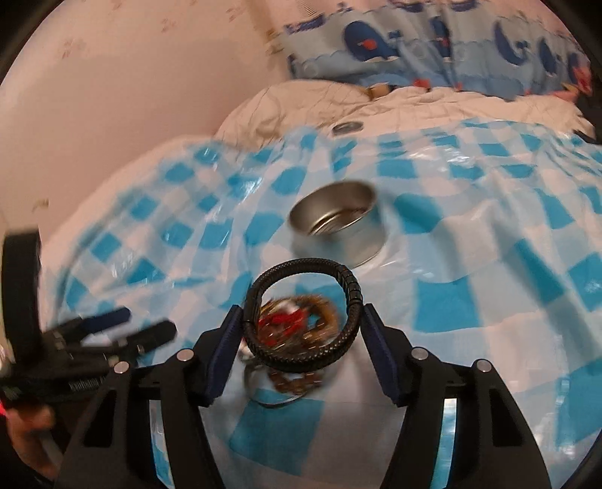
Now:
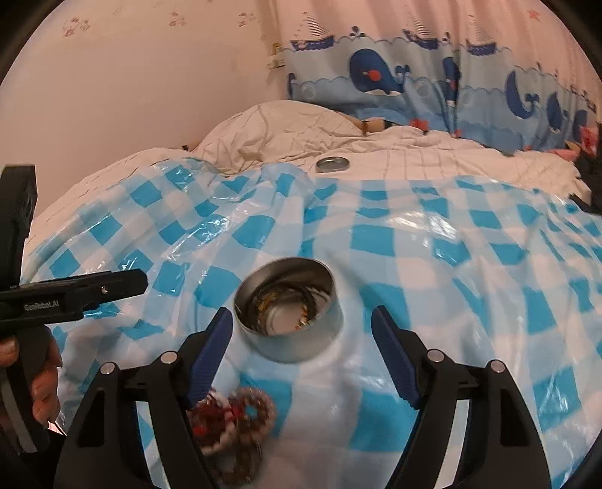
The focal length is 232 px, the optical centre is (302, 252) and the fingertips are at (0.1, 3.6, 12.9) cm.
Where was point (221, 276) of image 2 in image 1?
[265, 219]
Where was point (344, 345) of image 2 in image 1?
[391, 246]
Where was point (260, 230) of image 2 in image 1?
[294, 179]
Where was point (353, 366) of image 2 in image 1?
[403, 261]
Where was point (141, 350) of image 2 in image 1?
[194, 296]
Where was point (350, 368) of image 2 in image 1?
[400, 264]
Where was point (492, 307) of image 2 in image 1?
[512, 205]
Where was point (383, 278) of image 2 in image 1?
[413, 191]
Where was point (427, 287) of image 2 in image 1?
[451, 194]
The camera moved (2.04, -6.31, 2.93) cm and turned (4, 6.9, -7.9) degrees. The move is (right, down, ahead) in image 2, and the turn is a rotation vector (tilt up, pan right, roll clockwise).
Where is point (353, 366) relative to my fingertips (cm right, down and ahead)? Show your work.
Match in image 1: (403, 261)
Lens distortion: too large to triangulate
Depth by eye ≈ 17.3 cm
Right of the camera ≈ 4.2 cm
Down from the camera ≈ 9.5 cm
From the fingertips = (right, down, depth) − fingertips = (4.2, 9.5, 17.3) − (0.1, 3.6, 12.9) = (4.1, 5.9, 4.4) cm
Is that point where the fingertips would close? no
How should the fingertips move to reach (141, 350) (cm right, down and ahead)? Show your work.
Match in image 1: (194, 296)
Lens distortion: too large to triangulate
Depth by eye ≈ 19.7 cm
Right of the camera ≈ -18.1 cm
Down from the camera ≈ 11.1 cm
From the fingertips = (right, down, depth) − fingertips = (-18.1, 11.1, 19.7) − (0.1, 3.6, 12.9) = (-18.2, 7.5, 6.8) cm
Is that point where the fingertips would close? no
